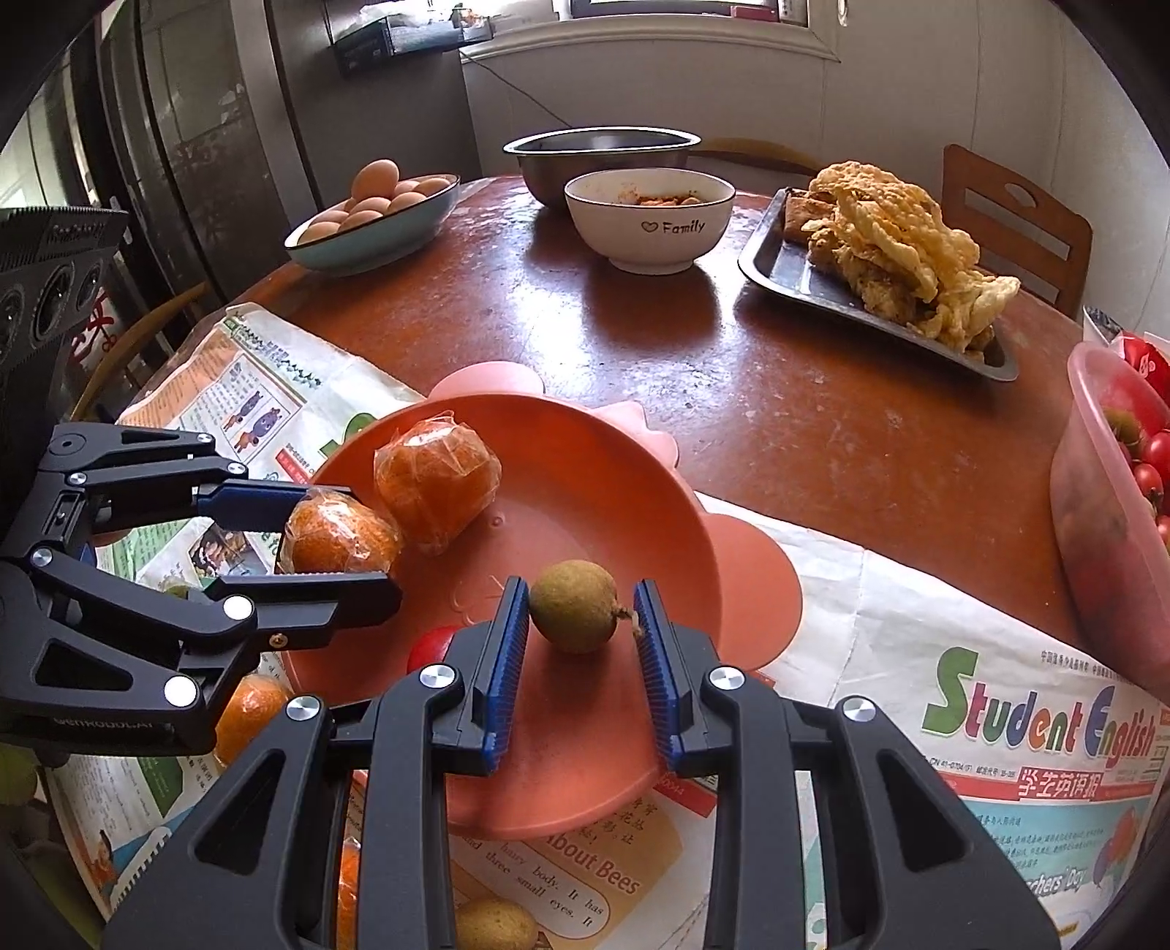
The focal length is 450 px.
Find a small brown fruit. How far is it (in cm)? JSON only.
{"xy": [575, 608], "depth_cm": 11.3}
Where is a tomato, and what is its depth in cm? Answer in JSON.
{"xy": [428, 651], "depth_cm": 11.2}
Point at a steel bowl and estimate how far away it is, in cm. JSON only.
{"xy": [550, 159], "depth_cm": 30.1}
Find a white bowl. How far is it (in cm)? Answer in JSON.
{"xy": [640, 239], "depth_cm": 23.7}
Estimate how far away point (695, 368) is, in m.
0.21
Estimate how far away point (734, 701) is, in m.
0.07
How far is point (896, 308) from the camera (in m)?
0.21
